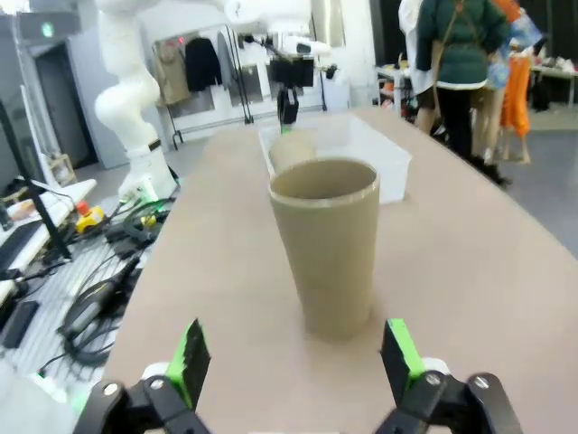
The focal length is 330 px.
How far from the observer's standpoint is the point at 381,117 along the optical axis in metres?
0.90

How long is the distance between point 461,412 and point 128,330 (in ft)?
1.22

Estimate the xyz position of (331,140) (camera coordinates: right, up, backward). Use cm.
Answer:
(9.1, 19.6, -70.4)

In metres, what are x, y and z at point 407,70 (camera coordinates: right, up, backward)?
(1.039, 1.405, -2.557)

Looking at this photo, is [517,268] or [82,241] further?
[82,241]

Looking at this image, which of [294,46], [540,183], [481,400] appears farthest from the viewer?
[540,183]

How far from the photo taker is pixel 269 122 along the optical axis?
1039 millimetres

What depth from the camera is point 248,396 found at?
0.27m

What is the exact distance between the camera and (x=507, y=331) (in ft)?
0.87

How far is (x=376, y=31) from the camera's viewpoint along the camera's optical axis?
3.49 m

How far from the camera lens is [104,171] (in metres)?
3.93

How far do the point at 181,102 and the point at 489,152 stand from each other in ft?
11.41

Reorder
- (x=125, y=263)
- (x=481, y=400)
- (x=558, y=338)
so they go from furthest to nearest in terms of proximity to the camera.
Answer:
(x=125, y=263) > (x=558, y=338) > (x=481, y=400)

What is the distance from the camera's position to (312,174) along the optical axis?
0.914 feet

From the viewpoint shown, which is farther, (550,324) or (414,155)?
(414,155)

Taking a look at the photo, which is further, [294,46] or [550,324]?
[294,46]

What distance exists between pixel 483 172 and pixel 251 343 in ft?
7.55

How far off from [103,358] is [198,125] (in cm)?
389.6

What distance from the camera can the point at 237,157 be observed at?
78.9 cm

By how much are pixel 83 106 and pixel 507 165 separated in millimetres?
4947

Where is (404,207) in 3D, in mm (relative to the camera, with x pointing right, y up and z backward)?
(175, 34, -487)

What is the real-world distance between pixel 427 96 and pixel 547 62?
332.8 centimetres

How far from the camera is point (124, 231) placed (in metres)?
0.80
